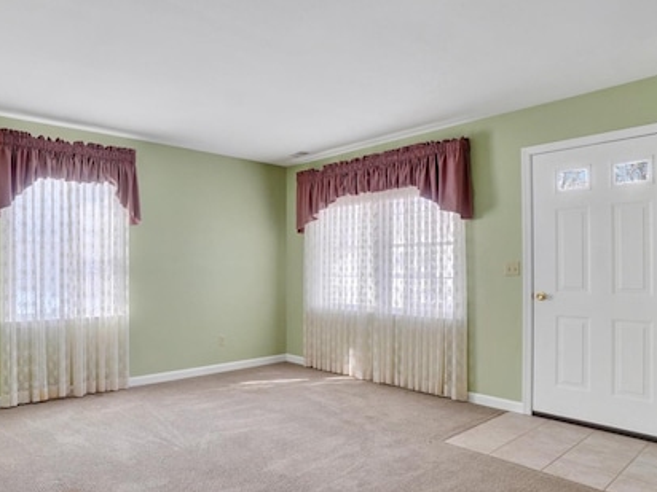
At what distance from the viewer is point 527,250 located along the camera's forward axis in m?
4.34

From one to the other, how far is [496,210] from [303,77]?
7.18 ft

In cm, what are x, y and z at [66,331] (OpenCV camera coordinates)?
(-248, 81, 415)

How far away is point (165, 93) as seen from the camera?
11.7ft

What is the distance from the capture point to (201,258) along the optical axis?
5.39 meters

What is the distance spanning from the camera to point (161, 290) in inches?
196

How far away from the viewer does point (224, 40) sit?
2813mm

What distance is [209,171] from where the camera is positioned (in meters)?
5.52

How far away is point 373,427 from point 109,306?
277cm

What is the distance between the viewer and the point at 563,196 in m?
4.19

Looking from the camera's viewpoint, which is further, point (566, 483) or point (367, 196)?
point (367, 196)

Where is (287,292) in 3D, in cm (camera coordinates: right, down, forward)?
(-57, 62, 633)

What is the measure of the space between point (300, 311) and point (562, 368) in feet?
9.88

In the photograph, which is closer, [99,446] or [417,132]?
[99,446]

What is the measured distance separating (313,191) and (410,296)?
5.91ft

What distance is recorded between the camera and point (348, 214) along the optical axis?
5575 millimetres

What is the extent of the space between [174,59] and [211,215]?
8.73 ft

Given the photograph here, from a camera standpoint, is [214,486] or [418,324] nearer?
[214,486]

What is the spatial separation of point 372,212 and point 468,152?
116 cm

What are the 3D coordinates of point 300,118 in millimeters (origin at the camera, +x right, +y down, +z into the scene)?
(-276, -1159, 4374)

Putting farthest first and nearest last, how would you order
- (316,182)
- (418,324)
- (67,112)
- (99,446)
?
1. (316,182)
2. (418,324)
3. (67,112)
4. (99,446)

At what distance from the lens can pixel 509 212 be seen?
446 cm

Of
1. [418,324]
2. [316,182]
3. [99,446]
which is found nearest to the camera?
[99,446]
